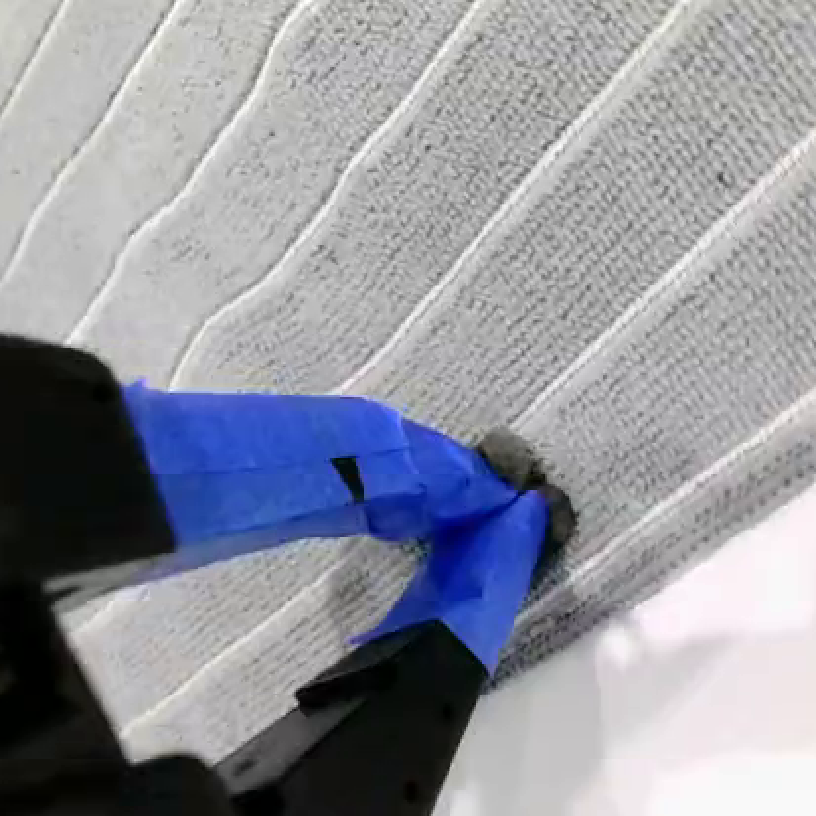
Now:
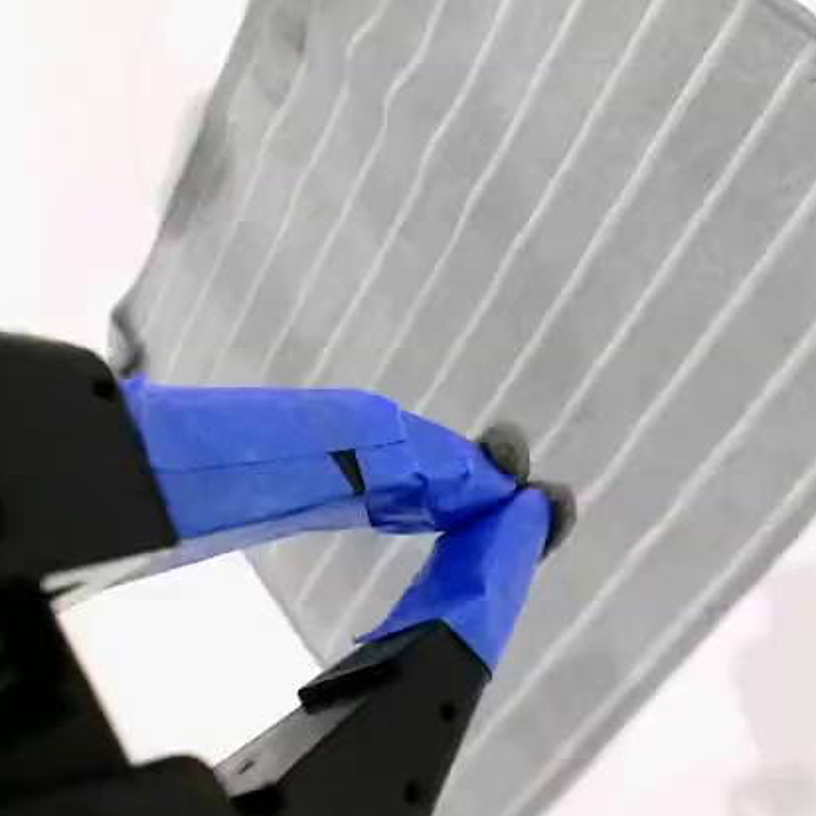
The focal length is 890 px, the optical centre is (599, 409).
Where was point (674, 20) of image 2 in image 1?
out of view
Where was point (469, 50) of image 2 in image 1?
out of view
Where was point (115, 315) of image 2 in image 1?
out of view
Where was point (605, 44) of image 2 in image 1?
out of view
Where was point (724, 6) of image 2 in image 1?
out of view
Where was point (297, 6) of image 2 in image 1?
out of view
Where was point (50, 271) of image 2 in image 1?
out of view
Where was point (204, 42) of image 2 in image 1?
out of view
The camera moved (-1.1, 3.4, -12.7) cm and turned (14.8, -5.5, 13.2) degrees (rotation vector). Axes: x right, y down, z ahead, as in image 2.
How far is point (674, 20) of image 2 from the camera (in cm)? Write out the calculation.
Same point in image 1: out of view, so can't triangulate
Depth by eye ≈ 25.0 cm
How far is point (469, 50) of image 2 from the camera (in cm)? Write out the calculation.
Same point in image 1: out of view, so can't triangulate
Depth by eye ≈ 28.1 cm
